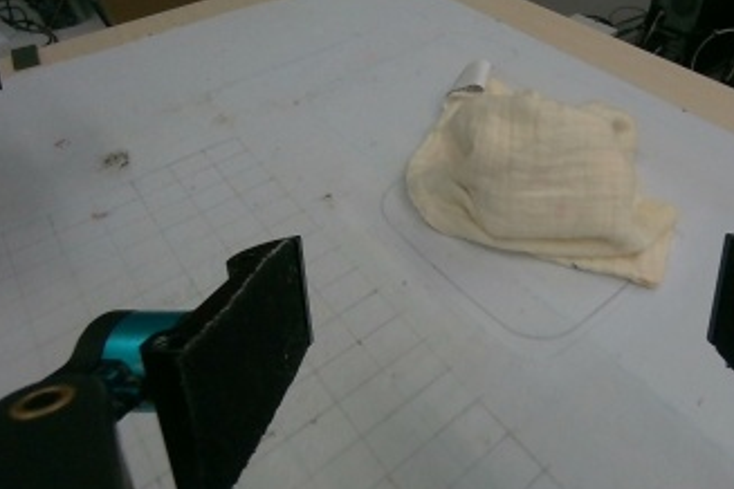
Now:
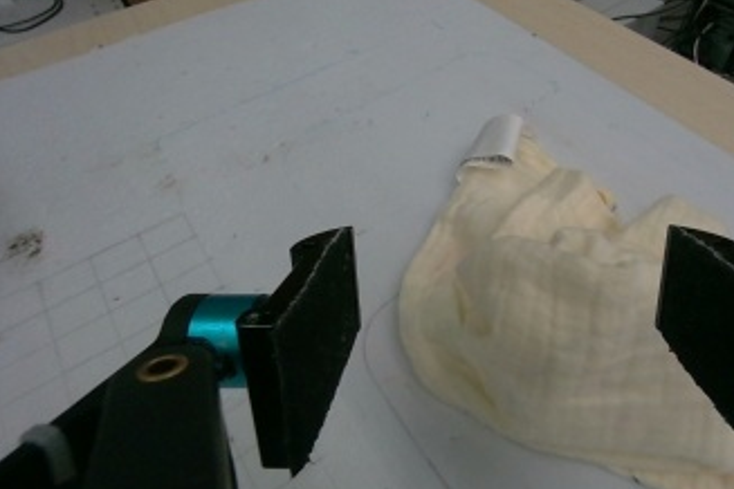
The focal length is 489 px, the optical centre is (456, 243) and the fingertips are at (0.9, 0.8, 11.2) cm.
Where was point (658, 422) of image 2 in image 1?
[584, 209]
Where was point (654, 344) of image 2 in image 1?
[576, 154]
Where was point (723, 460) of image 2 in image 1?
[628, 235]
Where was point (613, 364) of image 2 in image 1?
[551, 165]
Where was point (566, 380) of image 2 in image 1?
[522, 174]
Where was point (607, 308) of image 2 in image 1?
[543, 123]
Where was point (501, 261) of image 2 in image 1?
[478, 107]
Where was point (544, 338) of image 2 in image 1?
[506, 146]
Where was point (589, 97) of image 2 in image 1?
[540, 57]
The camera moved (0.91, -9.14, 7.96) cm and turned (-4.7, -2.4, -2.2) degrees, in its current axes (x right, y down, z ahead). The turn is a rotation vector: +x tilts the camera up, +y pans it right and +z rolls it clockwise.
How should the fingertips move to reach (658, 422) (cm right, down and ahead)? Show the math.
Same point in image 1: (584, 209)
Lens distortion: small
Without the rotation = (584, 209) rotated by (4.7, 2.4, 2.2) degrees = (609, 173)
Disparity in y = 173 - 422 = -249 px
Pixels from centre = 173 - 243 = -70 px
Depth = (focal length * move down - pixels from centre * move ahead) / disparity = (489 * (-9.14) - (-70) * 7.96) / (-249) = (-4469.46 - (-557.2)) / (-249) = -3912.26 / (-249) = 15.7 cm
Right of the camera = (x - centre x) * depth / focal length = (658 - 456) * 15.7 / 489 = 6.5 cm
Down from the camera = (y - centre y) * depth / focal length = (422 - 243) * 15.7 / 489 = 5.7 cm
Offset = (right, down, depth) - fingertips = (6.5, 5.7, 15.7) - (0.9, 0.8, 11.2) = (5.6, 4.9, 4.5) cm
Between the fingers? no
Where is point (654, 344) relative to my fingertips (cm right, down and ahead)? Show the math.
Same point in image 1: (576, 154)
Lens distortion: small
Without the rotation = (576, 154) rotated by (4.7, 2.4, 2.2) degrees = (605, 116)
Disparity in y = 116 - 344 = -228 px
Pixels from centre = 116 - 243 = -127 px
Depth = (focal length * move down - pixels from centre * move ahead) / disparity = (489 * (-9.14) - (-127) * 7.96) / (-228) = (-4469.46 - (-1010.92)) / (-228) = -3458.54 / (-228) = 15.2 cm
Right of the camera = (x - centre x) * depth / focal length = (654 - 456) * 15.2 / 489 = 6.2 cm
Down from the camera = (y - centre y) * depth / focal length = (344 - 243) * 15.2 / 489 = 3.1 cm
Offset = (right, down, depth) - fingertips = (6.2, 3.1, 15.2) - (0.9, 0.8, 11.2) = (5.3, 2.3, 4.0) cm
Between the fingers? no
